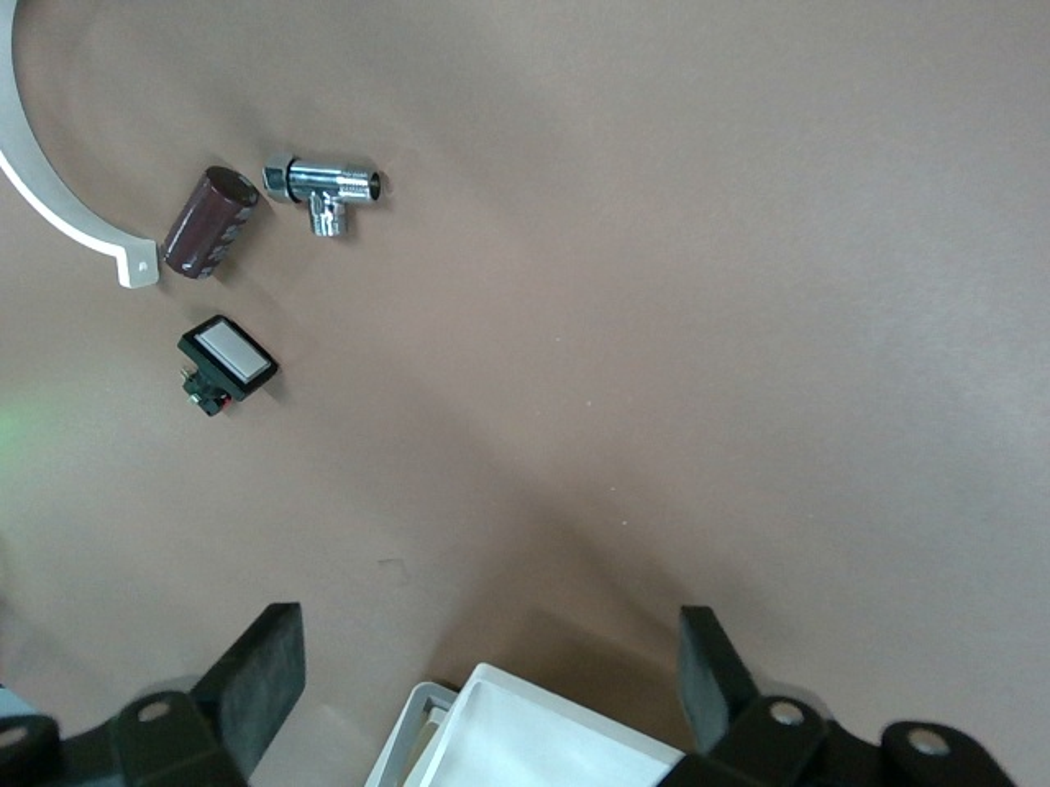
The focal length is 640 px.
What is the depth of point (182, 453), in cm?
45.7
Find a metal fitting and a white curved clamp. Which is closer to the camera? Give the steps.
Metal fitting: at (330, 187), depth: about 32.7 cm
White curved clamp: at (140, 263), depth: about 37.7 cm
Depths: 32.7 < 37.7
Closer: metal fitting
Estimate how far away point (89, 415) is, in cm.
46.1
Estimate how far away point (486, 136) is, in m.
0.319
